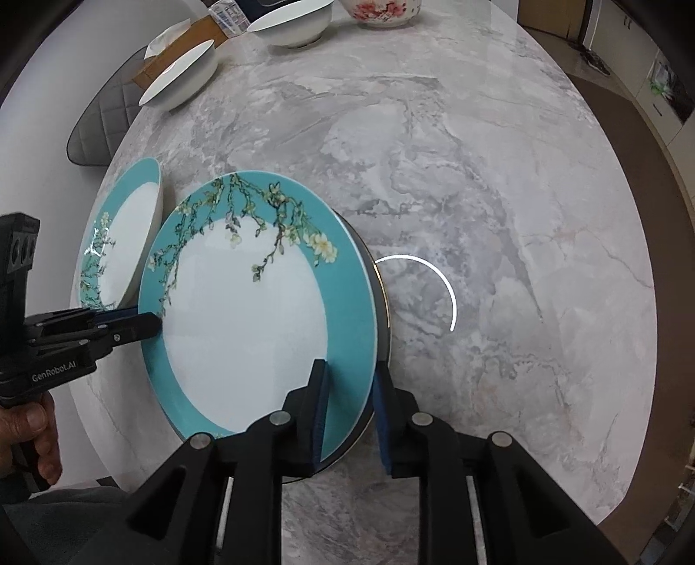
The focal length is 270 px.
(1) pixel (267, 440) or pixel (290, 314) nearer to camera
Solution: Pixel (267, 440)
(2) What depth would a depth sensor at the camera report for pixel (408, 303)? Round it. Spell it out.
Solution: Six inches
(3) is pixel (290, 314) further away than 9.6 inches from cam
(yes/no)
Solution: No
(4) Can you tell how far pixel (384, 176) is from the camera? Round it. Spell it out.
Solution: Six inches
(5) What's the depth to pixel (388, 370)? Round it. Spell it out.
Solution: Four inches
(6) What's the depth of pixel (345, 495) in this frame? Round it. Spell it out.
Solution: Five inches
